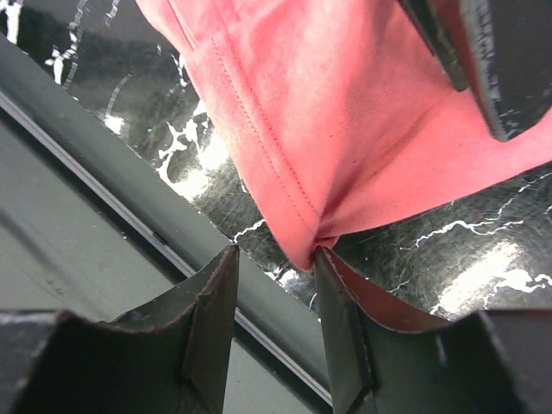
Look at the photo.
Between the point at (482,261) and the shirt @ (345,103), which is further from where the shot was taken?
That's the point at (482,261).
For this image, is the point at (38,239) less than 10 inches away from the camera?
yes
the depth at the point at (16,80) in inches? No need to be exact.
Roughly 7 inches from the viewpoint.
Of the point at (293,46) and the point at (511,53), is the latter farther from the camera?
no
what is distance between the point at (511,53) and the point at (293,46)
I need it in inches. No need to be exact.
Approximately 3 inches.
